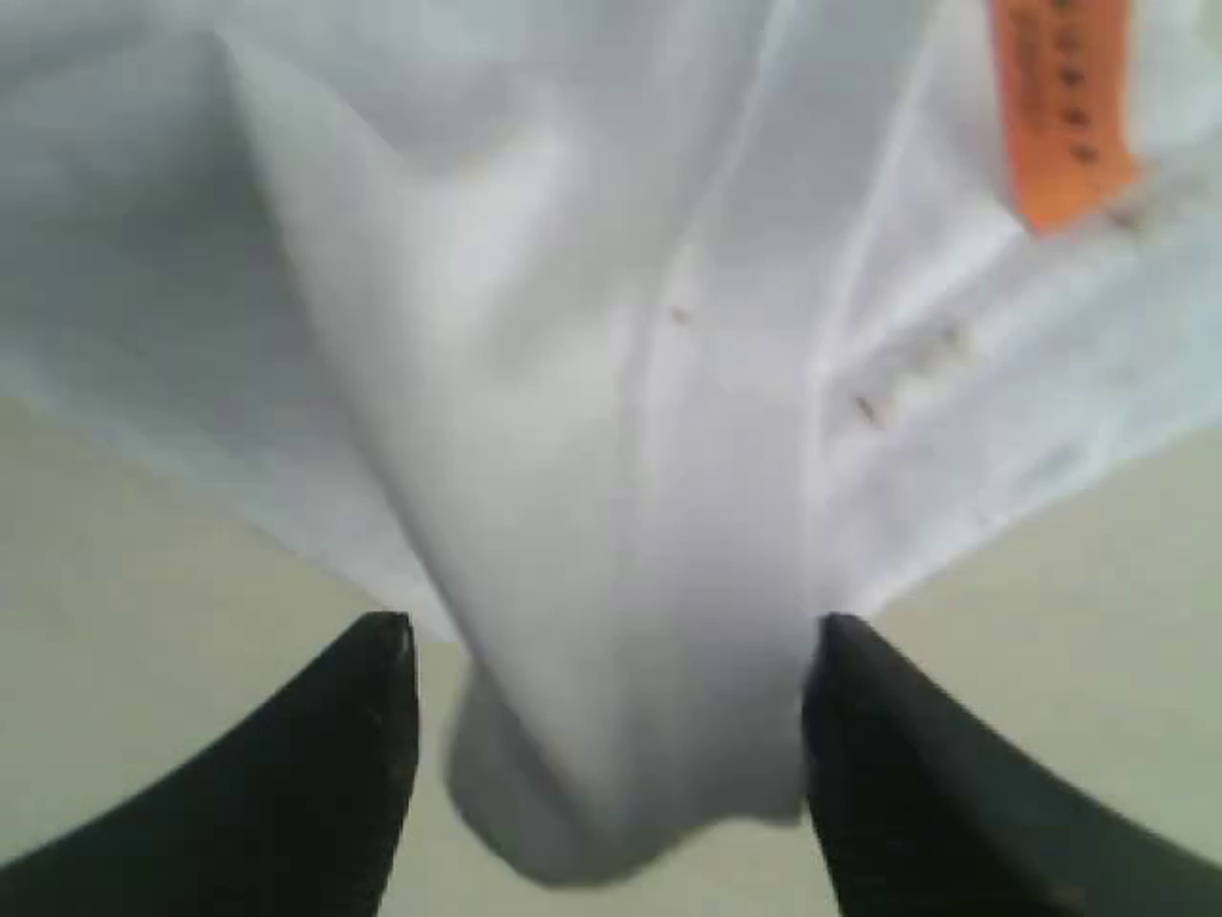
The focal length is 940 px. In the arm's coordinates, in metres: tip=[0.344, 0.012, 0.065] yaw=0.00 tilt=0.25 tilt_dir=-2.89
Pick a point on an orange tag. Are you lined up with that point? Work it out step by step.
Orange tag: at (1058, 48)
Going straight down, the gripper lands at: (696, 427)
Error right in the picture ≈ 0.052 m
Error up in the picture ≈ 0.073 m
Picture right, in the arm's axes = (cos(yaw), sin(yaw)) = (cos(0.00), sin(0.00)) = (1.000, 0.000)
Picture up, in the arm's axes = (-sin(yaw), cos(yaw)) = (0.000, 1.000)
Move = error right * picture right + error up * picture up = 0.052 * (1.000, 0.000) + 0.073 * (0.000, 1.000) = (0.052, 0.073) m
Goal = tip + move = (0.344, 0.012) + (0.052, 0.073) = (0.396, 0.085) m
Length of the move = sqrt(0.052^2 + 0.073^2) = 0.090 m
Lined up (within 0.02 m)? 0.090 >= 0.02, so no
